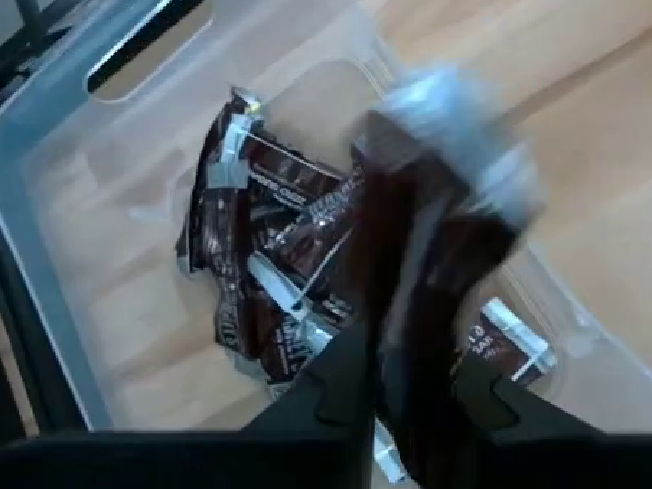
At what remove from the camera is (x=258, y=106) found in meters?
0.223

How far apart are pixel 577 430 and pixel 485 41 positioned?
17.6 cm

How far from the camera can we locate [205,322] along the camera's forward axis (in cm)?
22.6

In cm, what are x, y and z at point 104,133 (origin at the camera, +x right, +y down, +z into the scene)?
(-11.9, -6.0, 25.7)

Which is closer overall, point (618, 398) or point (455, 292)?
point (455, 292)

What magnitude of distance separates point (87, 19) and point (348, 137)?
0.505 ft

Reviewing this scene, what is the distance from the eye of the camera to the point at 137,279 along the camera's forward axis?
24.2cm

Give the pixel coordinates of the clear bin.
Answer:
(39, 176)

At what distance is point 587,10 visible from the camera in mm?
179

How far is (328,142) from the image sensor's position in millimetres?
212

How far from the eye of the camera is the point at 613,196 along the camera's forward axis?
170 millimetres

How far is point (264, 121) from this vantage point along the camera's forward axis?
22.4 cm

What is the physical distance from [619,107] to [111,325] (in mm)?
252

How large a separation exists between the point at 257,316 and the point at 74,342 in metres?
0.122

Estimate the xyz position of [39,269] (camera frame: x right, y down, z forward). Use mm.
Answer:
(-154, 13, 256)

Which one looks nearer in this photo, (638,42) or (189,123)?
(638,42)

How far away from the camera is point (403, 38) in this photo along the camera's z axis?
204mm

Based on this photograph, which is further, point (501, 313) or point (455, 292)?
point (501, 313)
